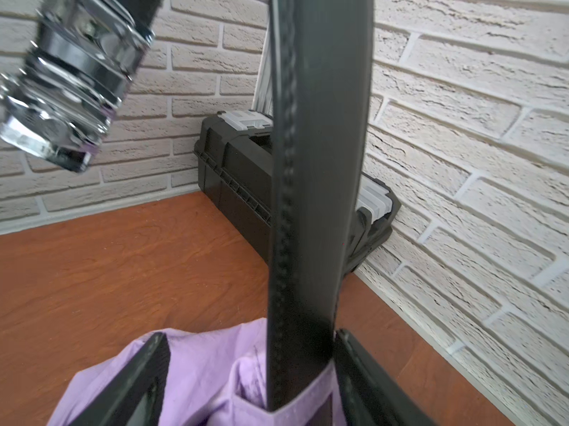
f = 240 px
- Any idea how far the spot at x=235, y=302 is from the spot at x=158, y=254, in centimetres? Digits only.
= 16.5
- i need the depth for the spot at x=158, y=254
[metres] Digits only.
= 0.411
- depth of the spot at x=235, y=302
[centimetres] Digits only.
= 38.9
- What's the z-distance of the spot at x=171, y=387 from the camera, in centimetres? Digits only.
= 22.7
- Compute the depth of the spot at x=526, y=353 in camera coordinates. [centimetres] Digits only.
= 40.4
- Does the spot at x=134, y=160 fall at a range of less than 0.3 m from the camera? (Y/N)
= N.
